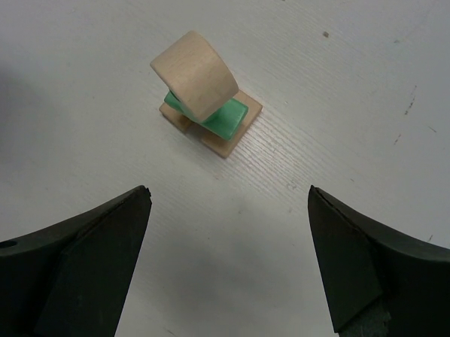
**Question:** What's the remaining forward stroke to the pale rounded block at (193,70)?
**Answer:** 5 cm.

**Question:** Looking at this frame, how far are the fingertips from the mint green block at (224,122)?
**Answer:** 9 cm.

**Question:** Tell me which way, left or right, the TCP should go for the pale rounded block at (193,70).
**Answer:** Left.

